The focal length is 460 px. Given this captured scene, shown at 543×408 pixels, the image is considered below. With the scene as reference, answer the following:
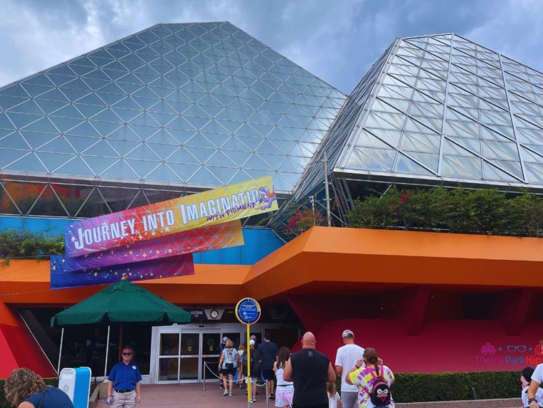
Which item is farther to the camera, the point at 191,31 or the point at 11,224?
the point at 191,31

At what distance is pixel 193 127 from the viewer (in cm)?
2491

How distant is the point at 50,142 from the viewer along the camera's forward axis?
71.1ft

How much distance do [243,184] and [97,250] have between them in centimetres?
548

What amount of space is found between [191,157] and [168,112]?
435 cm

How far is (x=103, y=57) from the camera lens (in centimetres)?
3003

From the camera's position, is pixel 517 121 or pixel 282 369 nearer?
pixel 282 369

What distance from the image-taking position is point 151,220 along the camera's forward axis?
1589 cm

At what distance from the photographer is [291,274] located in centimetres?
1314

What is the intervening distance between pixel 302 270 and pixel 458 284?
4.37 m

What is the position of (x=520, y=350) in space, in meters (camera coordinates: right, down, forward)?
(7.73, 4.56, 14.54)

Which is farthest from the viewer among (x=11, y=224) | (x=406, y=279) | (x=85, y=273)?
(x=11, y=224)

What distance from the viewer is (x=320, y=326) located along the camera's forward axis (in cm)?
1556

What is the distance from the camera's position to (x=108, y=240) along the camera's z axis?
15.6 meters

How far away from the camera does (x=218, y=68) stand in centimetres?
3129

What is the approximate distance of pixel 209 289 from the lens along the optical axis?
17.9 meters

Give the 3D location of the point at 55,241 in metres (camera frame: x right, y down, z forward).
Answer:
(-7.99, 1.39, 16.87)

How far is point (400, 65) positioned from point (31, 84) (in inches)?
811

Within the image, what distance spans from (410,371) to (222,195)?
7.95m

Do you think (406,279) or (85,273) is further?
(85,273)

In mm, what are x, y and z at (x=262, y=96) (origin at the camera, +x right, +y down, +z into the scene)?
(-597, -6853, 29479)

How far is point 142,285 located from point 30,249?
4247 mm

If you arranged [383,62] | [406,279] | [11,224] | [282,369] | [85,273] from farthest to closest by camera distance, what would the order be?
[383,62], [11,224], [85,273], [406,279], [282,369]
